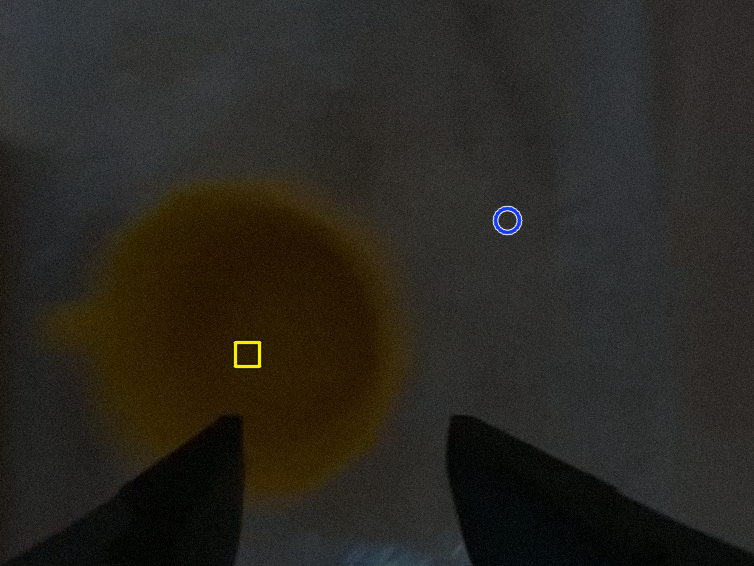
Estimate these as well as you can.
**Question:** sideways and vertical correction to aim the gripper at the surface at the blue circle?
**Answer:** 84 millimeters to the right and 14 millimeters up

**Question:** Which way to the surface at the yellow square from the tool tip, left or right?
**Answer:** left

